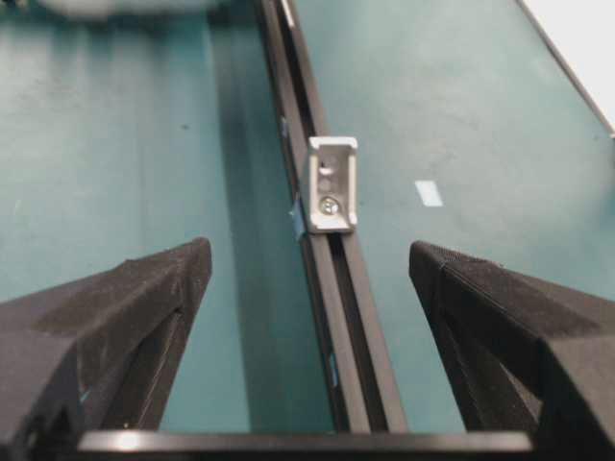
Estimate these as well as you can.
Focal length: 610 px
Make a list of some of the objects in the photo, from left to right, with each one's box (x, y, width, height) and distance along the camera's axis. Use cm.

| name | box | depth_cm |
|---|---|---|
| silver metal bracket | [301, 136, 56, 97] | 25.4 |
| white board | [520, 0, 95, 137] | 44.9 |

